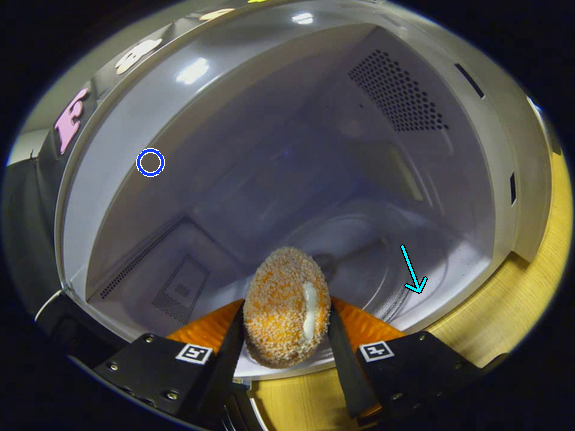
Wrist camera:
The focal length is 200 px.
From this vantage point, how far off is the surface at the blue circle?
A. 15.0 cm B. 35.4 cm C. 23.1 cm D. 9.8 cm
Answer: D.
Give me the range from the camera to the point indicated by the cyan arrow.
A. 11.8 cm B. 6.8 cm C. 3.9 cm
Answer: A.
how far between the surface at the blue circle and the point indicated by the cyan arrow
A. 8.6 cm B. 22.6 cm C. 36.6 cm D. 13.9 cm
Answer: B.
